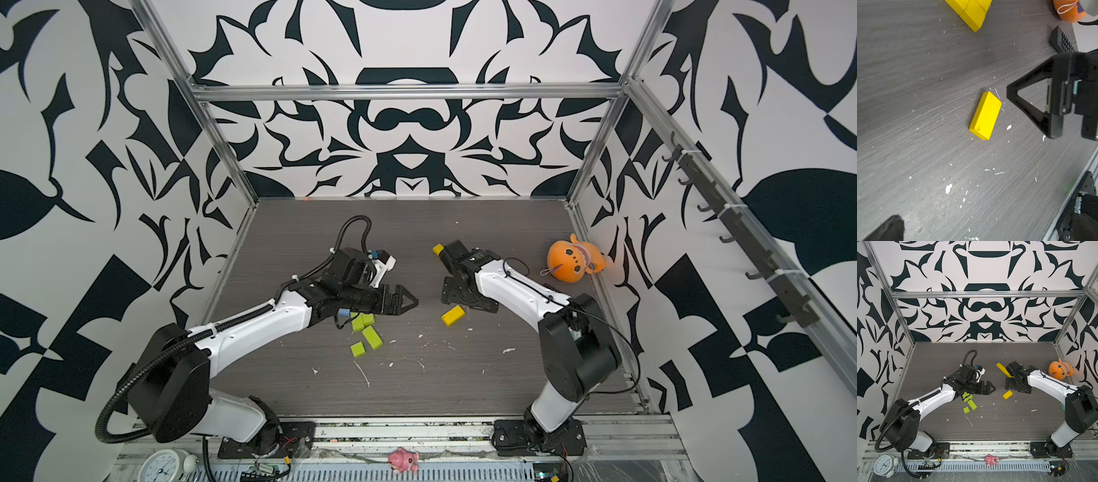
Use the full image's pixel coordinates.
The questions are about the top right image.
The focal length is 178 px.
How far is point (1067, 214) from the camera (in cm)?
38.5
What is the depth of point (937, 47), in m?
0.226
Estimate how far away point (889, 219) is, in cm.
8.9
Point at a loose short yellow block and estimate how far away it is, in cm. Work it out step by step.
Pixel: (985, 115)
Edge pixels: (978, 136), (993, 94)
Span in the image = sqrt((993 - 978)^2 + (136 - 94)^2) = 45 px
Physical span ≈ 6.4 cm
Depth = focal length * physical span / span in the image = 178 * 6.4 / 45 = 25.3 cm
